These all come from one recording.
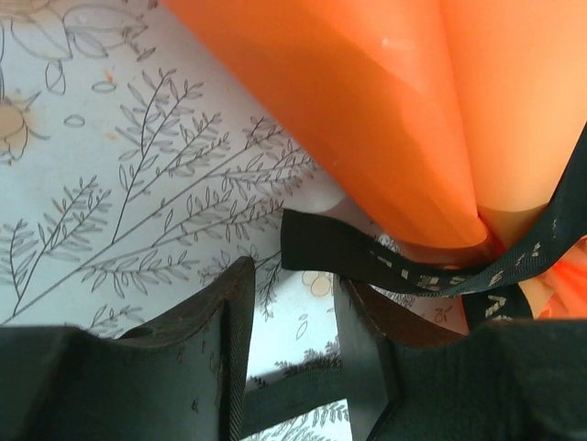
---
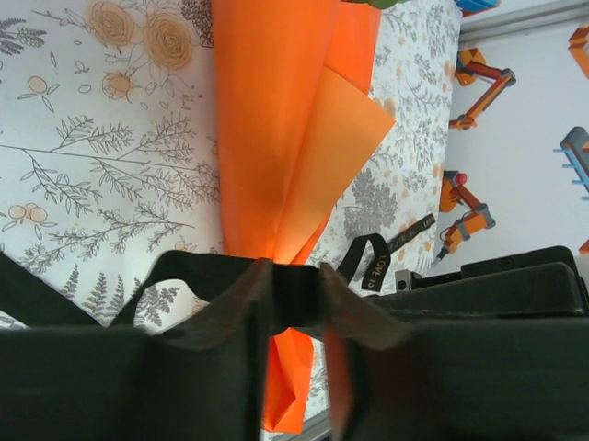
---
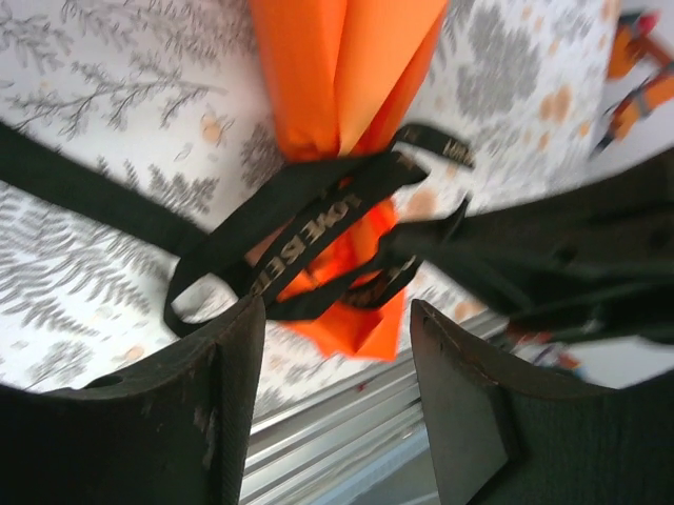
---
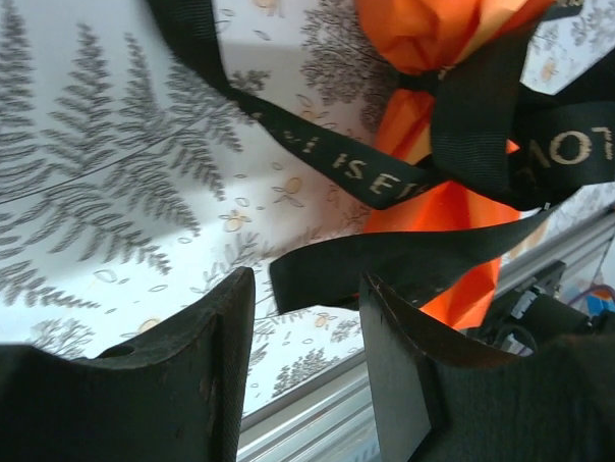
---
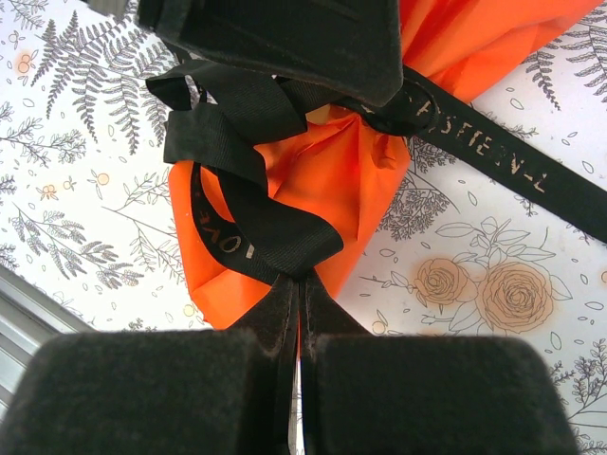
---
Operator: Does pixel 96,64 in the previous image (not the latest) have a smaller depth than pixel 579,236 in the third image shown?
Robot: Yes.
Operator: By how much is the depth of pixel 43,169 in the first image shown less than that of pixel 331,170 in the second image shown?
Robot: 168 millimetres.
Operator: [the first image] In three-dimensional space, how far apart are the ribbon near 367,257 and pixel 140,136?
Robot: 100 millimetres.
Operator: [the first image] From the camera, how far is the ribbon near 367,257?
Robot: 150 millimetres.
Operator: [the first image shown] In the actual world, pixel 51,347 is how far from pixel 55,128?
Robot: 115 millimetres.
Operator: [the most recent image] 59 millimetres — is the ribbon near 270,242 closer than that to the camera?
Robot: No.
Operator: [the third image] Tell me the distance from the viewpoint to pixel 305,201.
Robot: 230 millimetres.
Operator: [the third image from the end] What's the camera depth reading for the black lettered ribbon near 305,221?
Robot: 229 millimetres.
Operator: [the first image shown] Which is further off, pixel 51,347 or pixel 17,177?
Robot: Pixel 17,177.
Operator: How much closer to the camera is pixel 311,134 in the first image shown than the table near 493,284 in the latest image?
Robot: 110 millimetres.
